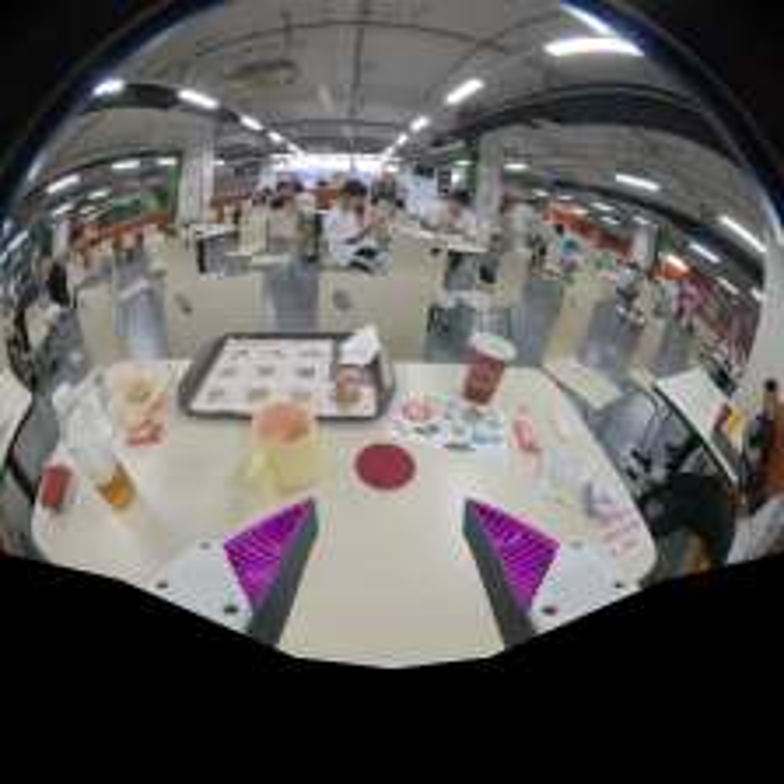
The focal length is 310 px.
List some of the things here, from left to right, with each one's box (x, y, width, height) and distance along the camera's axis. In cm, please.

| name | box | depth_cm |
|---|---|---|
| red sauce packet | [126, 420, 35, 24] | 41.0 |
| beige chair | [144, 234, 24, 42] | 237.1 |
| beige chair | [164, 273, 106, 87] | 77.4 |
| brown serving tray | [178, 332, 218, 88] | 59.8 |
| yellow mug | [245, 402, 77, 88] | 44.9 |
| beige chair | [318, 273, 109, 87] | 87.3 |
| white crumpled napkin | [340, 326, 42, 42] | 67.3 |
| dark red round coaster | [357, 444, 59, 46] | 45.2 |
| beige chair | [455, 252, 77, 88] | 196.1 |
| red paper cup | [462, 332, 52, 74] | 53.9 |
| red sauce packet | [514, 420, 28, 35] | 53.3 |
| beige chair | [542, 273, 78, 143] | 152.6 |
| beige chair | [623, 318, 42, 130] | 159.0 |

